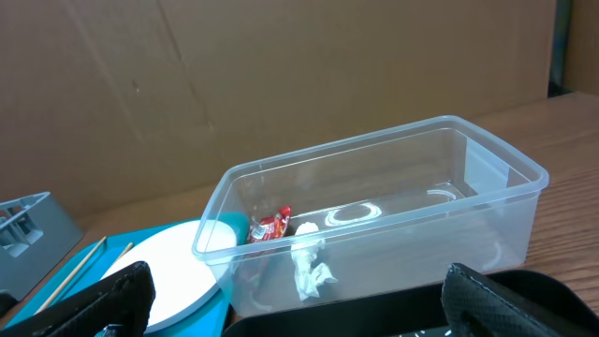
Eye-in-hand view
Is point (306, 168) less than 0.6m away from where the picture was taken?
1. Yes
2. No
1
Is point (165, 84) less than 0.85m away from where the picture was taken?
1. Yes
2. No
1
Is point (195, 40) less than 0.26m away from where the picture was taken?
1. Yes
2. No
2
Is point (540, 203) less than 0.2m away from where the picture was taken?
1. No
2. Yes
1
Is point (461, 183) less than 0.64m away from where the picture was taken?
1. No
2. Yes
2
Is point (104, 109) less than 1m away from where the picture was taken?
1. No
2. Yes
2
